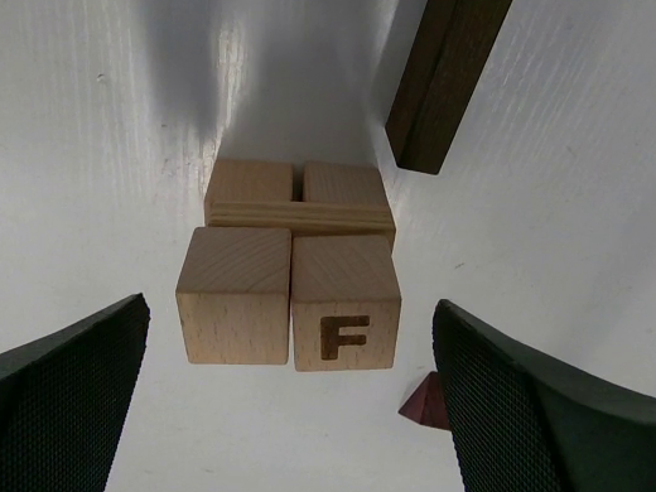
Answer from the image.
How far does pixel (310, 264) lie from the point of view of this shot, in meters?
0.143 m, roughly.
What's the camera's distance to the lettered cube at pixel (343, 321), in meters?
The depth is 0.137 m.
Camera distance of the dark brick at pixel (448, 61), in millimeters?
Its depth is about 140 mm.
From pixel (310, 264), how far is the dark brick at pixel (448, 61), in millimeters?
It's about 69 mm.
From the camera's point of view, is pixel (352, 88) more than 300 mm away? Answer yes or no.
No.
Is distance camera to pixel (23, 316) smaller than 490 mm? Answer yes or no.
Yes.
